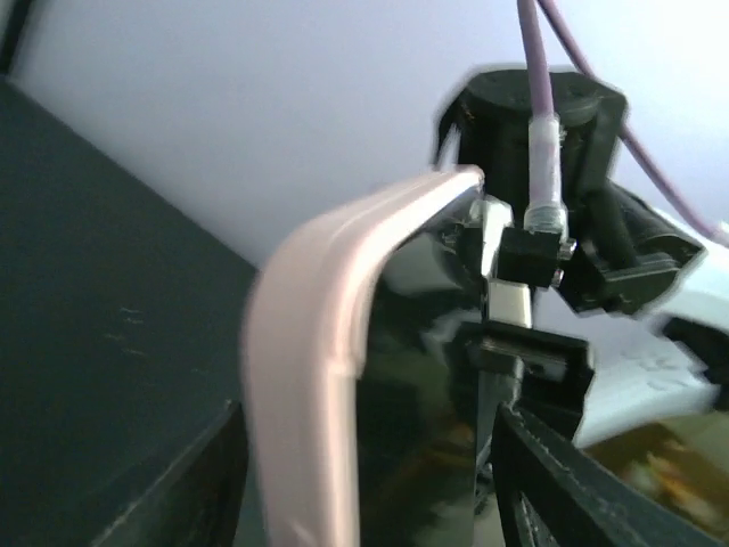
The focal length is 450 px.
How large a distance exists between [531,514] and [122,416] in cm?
37.5

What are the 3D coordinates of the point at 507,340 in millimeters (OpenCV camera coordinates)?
(54, 24, 171)

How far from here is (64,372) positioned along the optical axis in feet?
1.193

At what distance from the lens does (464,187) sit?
12.5 cm

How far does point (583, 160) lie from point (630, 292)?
2.91 inches

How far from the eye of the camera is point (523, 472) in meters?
0.083

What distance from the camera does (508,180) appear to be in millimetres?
201

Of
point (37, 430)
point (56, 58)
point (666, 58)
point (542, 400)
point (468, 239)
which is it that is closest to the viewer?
point (468, 239)

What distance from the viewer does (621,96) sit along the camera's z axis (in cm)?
19.6

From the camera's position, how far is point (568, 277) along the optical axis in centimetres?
24.7

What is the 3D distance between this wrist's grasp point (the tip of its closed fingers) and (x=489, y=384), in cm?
7.3

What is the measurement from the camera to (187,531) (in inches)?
3.02

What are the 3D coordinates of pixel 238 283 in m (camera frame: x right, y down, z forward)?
(-0.170, 0.009, 0.601)

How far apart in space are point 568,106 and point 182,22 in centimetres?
60.8

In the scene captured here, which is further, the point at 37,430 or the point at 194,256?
the point at 194,256

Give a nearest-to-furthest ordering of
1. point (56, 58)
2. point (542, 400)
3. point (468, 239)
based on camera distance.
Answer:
1. point (468, 239)
2. point (542, 400)
3. point (56, 58)

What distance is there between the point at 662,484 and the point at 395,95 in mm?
3241

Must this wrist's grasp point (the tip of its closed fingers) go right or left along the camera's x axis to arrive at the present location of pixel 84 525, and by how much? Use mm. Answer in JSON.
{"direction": "left", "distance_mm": 35}

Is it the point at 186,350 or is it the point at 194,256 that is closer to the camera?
the point at 186,350

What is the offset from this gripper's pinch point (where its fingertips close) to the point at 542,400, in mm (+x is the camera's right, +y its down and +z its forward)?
(71, 17, 84)

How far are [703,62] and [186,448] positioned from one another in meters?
0.686

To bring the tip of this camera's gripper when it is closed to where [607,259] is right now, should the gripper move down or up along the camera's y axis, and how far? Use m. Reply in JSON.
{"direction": "up", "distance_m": 0.042}

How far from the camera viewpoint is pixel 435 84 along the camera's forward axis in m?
0.590

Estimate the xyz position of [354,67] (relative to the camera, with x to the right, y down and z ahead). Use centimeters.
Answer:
(-1.4, -27.9, 59.8)

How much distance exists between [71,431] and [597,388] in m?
0.442

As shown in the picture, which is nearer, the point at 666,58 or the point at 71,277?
the point at 71,277

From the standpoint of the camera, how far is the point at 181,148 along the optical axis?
0.677 meters
